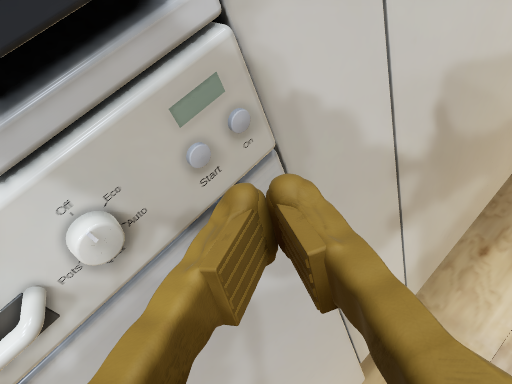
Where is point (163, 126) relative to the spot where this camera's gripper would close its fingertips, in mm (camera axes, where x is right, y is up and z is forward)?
(-57, 44, 76)

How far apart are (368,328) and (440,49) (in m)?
0.418

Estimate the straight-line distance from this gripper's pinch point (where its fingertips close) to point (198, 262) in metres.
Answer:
0.041

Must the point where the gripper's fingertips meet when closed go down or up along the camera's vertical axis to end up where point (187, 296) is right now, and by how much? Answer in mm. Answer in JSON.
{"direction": "down", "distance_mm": 19}

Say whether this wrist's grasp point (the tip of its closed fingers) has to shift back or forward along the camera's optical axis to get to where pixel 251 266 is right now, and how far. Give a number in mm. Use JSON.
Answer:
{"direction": "back", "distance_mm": 20}

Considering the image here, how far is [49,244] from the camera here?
197 mm

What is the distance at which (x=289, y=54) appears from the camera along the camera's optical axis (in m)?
0.272

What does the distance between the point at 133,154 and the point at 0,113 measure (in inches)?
2.44

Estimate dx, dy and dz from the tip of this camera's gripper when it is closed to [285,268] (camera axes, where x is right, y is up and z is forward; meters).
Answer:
(0.022, -0.067, 0.231)

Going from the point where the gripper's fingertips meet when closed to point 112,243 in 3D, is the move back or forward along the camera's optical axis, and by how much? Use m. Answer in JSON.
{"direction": "forward", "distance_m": 0.069}

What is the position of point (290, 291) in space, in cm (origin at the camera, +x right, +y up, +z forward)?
(3.6, -10.3, 39.1)

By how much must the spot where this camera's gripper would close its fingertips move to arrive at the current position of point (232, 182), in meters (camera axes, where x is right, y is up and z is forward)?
(-0.022, 0.014, 0.129)

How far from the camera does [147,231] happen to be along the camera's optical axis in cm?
23.4

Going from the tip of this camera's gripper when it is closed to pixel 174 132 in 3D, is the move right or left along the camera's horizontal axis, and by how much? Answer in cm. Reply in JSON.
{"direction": "left", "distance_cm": 5.3}

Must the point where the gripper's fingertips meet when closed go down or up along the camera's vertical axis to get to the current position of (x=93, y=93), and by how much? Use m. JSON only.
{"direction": "up", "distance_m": 0.055}

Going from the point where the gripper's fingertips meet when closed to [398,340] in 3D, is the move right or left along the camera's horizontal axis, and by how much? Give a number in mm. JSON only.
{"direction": "right", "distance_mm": 20}

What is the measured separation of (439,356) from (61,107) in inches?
7.13

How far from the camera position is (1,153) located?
0.171 metres

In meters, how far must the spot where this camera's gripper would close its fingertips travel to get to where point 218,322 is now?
0.045

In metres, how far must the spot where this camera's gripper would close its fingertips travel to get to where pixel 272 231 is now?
0.010
